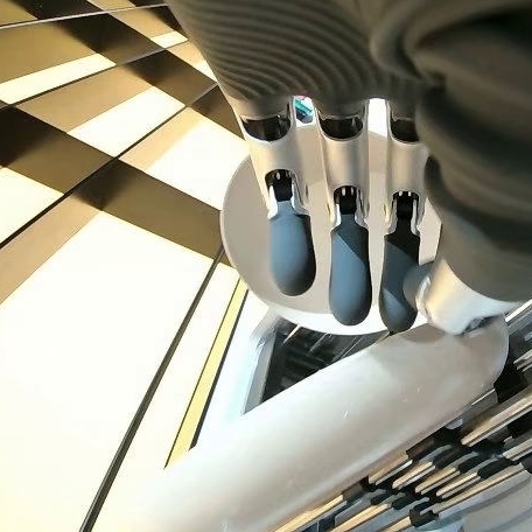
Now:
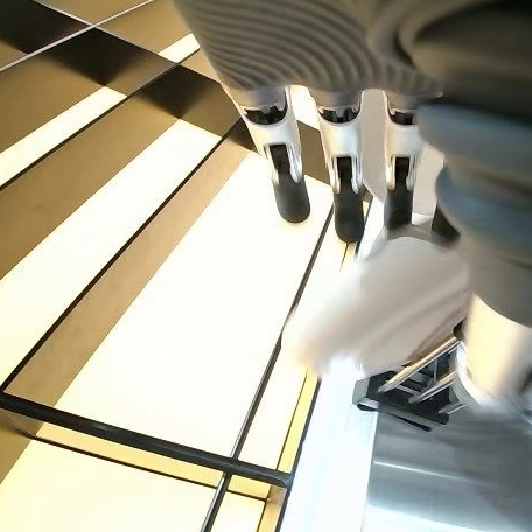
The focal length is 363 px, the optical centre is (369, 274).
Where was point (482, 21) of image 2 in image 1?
on the gripper
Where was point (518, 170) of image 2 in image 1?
on the gripper
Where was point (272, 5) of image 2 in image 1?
on the gripper
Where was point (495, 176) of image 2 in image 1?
on the gripper
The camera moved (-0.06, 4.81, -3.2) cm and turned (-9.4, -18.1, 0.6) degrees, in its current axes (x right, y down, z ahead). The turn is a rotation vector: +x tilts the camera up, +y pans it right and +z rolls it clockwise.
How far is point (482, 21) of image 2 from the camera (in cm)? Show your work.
Same point in image 1: it moves with the camera, so can't triangulate
Depth by eye ~ 4.8 cm
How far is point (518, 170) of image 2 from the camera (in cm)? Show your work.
Same point in image 1: it moves with the camera, so can't triangulate
Depth by eye ~ 5.7 cm
